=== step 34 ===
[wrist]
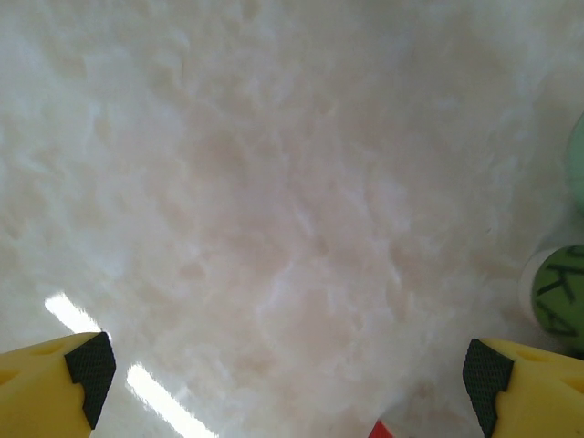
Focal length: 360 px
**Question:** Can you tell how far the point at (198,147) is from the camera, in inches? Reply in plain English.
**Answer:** Its depth is about 8.1 inches.

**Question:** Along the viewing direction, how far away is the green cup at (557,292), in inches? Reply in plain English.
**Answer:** That's 8.5 inches.

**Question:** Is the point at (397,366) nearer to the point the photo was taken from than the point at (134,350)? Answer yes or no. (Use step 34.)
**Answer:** No

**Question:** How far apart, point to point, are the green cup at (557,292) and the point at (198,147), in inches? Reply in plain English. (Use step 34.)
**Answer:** About 9.1 inches.

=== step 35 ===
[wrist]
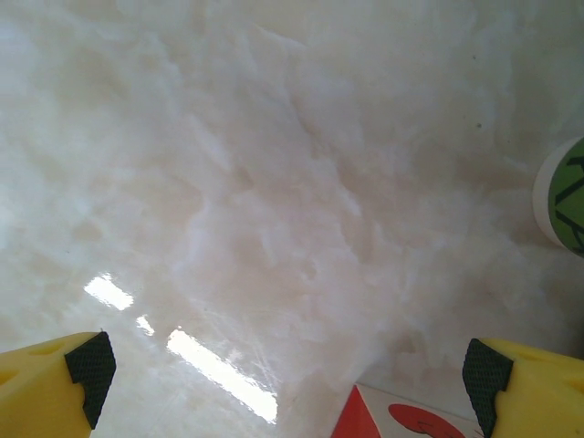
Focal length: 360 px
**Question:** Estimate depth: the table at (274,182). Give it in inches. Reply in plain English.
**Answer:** It's roughly 6.8 inches from the lens.

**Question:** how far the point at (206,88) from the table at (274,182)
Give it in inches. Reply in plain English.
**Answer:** Looks like 2.1 inches.

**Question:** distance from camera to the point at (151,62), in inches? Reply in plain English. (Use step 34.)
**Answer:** The camera is 7.9 inches from the point at (151,62).

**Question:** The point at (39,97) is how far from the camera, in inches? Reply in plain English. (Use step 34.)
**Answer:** Its depth is about 7.5 inches.

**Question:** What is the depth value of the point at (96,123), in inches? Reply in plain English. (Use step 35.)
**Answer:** The camera is 6.4 inches from the point at (96,123).

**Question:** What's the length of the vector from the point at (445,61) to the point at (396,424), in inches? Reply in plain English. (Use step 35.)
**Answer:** The distance is about 6.7 inches.

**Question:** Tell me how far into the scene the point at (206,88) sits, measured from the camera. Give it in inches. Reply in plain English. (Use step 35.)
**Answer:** 6.5 inches or so.

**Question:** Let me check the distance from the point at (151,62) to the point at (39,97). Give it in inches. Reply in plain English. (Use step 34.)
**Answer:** I'd say 2.4 inches.

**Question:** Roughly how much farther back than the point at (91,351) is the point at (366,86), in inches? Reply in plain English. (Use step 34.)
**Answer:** Around 5.4 inches, I think.

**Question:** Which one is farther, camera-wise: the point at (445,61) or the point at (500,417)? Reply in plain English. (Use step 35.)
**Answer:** The point at (445,61) is more distant.

